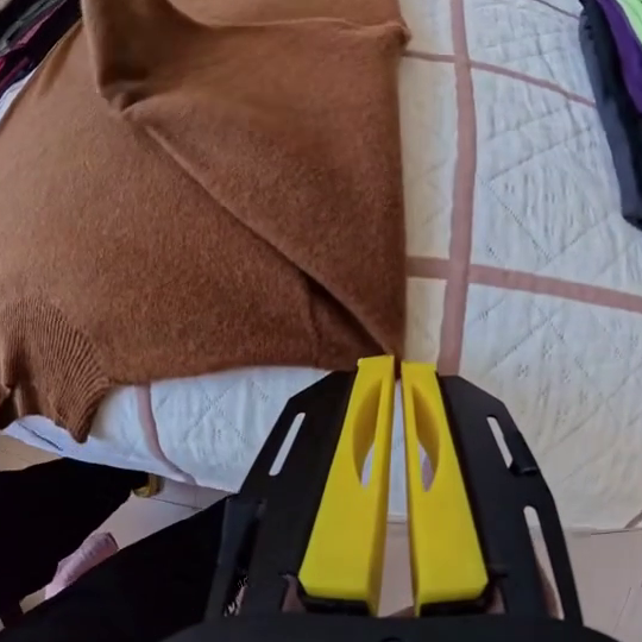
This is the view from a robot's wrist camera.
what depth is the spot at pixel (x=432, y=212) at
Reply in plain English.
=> Somewhere near 6.7 in.
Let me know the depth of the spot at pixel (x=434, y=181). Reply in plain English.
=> Its depth is about 6.9 in.
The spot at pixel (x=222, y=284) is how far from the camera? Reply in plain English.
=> Somewhere near 7.0 in.
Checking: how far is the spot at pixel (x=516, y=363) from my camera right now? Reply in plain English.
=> The depth is 5.7 in.
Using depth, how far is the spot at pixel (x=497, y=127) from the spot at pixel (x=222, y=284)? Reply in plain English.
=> Estimated: 7.5 in.
